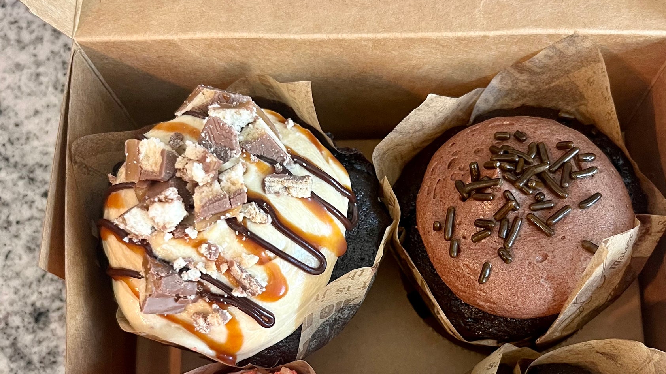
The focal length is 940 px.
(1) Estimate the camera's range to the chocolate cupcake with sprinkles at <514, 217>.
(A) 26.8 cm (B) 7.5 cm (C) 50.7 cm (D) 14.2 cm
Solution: (A) 26.8 cm
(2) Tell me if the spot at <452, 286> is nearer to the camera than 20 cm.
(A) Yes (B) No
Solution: (B) No
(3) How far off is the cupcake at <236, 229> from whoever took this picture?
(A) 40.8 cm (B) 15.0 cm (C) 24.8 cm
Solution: (C) 24.8 cm
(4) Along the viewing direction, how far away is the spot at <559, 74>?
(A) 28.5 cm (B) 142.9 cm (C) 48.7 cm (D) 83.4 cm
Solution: (A) 28.5 cm
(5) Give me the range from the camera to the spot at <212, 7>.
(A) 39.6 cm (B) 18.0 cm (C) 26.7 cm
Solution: (C) 26.7 cm
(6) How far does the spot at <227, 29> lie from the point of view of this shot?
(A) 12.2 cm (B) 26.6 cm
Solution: (B) 26.6 cm
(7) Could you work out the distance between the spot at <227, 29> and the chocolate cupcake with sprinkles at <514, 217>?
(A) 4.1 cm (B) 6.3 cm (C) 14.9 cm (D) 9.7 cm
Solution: (D) 9.7 cm
